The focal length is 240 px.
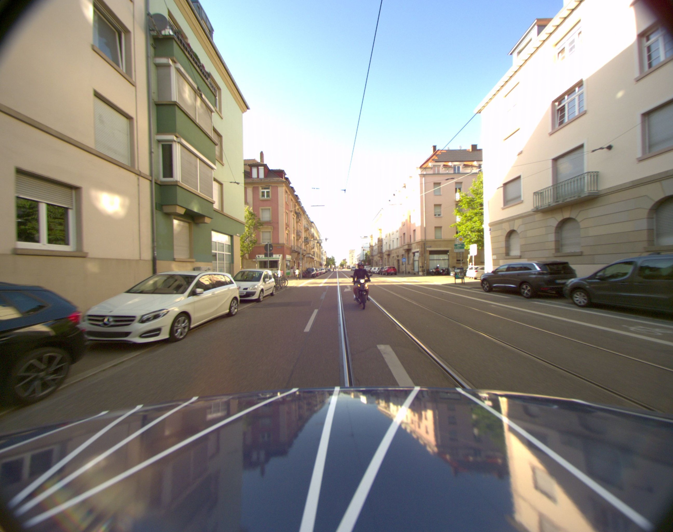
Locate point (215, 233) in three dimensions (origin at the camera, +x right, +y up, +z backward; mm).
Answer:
(-7895, 2229, -15234)

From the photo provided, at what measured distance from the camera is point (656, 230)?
9.32 metres

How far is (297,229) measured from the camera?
45.8 metres

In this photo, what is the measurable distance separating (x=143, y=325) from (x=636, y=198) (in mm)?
17321

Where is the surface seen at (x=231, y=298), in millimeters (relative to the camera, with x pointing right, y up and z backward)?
(-3554, -995, -7908)

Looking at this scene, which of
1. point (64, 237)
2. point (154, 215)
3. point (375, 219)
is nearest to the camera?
point (64, 237)

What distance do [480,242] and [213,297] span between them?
31211 mm

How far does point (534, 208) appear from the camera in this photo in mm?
14042

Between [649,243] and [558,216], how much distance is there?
416cm

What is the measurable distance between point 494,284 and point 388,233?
4296 cm

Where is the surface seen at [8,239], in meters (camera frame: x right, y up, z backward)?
(-7.69, 0.68, -5.51)

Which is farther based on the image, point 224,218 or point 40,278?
point 224,218

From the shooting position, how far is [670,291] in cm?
601

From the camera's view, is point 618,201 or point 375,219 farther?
point 375,219

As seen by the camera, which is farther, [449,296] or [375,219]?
[375,219]

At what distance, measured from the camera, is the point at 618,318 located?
6971mm

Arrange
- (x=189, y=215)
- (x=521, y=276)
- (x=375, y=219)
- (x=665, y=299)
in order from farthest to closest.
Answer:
(x=375, y=219) > (x=189, y=215) > (x=521, y=276) > (x=665, y=299)

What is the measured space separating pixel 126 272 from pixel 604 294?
16129mm

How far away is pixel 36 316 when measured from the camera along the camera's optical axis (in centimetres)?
312

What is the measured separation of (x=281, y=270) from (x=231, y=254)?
1720 cm

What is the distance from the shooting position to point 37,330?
303 cm

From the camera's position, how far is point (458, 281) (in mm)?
20392

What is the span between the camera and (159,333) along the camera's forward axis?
4830 mm
